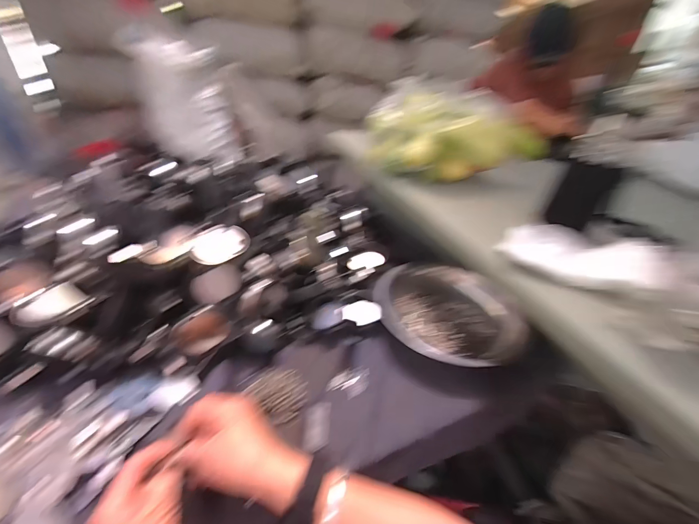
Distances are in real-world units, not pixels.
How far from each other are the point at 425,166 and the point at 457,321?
321mm

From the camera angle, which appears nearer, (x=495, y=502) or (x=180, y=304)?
(x=180, y=304)

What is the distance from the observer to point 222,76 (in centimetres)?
193.0

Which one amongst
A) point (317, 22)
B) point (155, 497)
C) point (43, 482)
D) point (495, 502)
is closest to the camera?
point (155, 497)

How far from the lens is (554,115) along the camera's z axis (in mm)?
1146

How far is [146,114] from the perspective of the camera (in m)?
1.878

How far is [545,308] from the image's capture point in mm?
395

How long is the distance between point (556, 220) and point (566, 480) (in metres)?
0.487

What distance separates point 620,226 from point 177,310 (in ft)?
2.447

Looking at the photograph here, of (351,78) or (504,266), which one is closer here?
(504,266)

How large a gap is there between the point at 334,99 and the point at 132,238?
2548 millimetres

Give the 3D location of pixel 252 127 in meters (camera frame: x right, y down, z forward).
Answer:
(-0.678, -0.938, 2.138)

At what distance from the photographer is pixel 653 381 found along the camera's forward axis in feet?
0.969

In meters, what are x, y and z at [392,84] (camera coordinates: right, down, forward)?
(0.113, -0.467, 0.806)

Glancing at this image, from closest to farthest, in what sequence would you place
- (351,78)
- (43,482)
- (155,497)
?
(155,497) < (43,482) < (351,78)

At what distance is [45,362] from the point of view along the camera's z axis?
0.424 metres

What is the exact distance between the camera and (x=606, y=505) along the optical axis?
20.37 inches

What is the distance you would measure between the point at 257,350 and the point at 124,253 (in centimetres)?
23.5

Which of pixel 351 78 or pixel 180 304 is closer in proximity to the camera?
pixel 180 304

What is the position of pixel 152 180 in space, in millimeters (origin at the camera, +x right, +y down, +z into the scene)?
(-329, -137, 511)

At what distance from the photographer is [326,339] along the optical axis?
522 millimetres

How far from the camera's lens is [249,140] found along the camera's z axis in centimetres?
214.9

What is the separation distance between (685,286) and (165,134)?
226.9 centimetres
